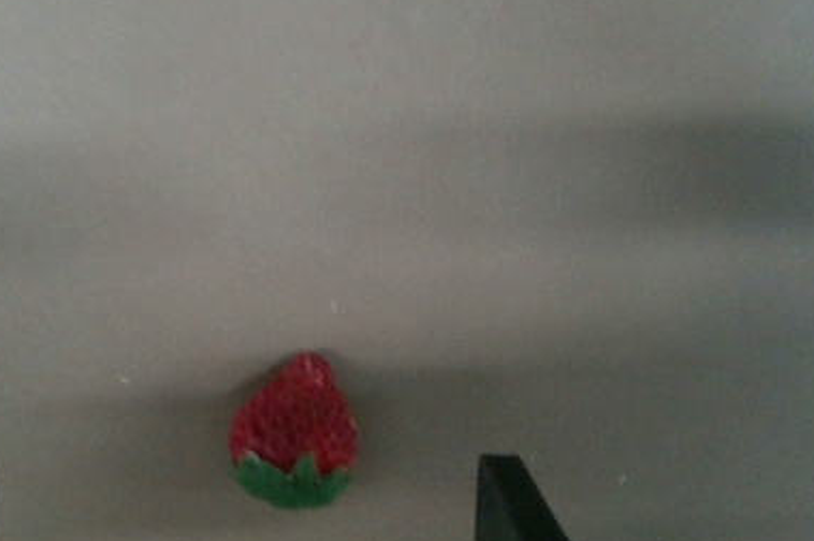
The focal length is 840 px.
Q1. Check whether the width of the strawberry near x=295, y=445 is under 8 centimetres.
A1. Yep

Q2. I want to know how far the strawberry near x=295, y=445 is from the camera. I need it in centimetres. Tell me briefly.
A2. The camera is 20.0 centimetres from the strawberry near x=295, y=445.

